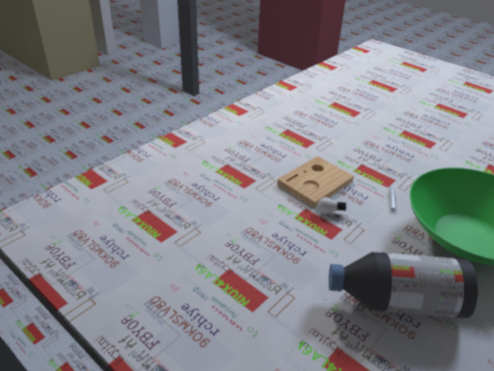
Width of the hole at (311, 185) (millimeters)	25
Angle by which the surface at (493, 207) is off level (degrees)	41
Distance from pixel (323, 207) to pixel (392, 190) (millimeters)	128
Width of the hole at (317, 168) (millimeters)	20
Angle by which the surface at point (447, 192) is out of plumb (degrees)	47
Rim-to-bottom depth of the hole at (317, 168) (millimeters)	8
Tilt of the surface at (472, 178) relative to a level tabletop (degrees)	56
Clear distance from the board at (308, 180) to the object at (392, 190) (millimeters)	56
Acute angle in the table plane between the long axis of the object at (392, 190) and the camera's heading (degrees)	11
